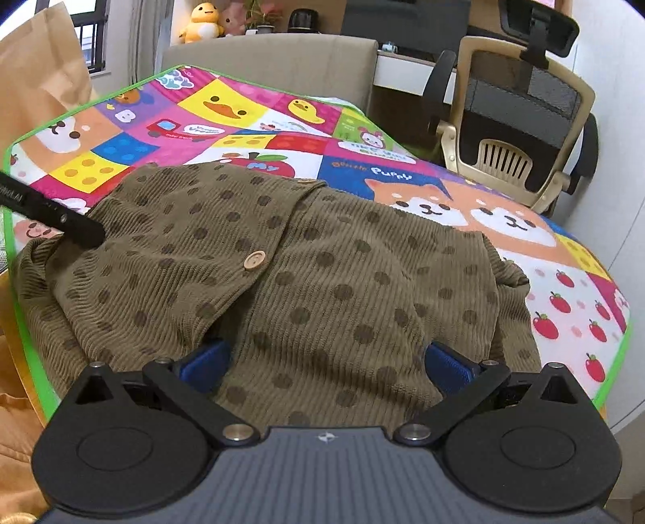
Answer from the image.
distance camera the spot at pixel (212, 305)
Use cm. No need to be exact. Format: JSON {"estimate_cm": 14}
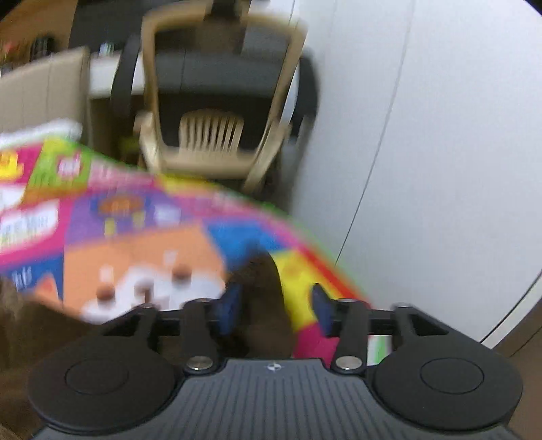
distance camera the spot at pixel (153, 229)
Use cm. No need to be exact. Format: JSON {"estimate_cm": 29}
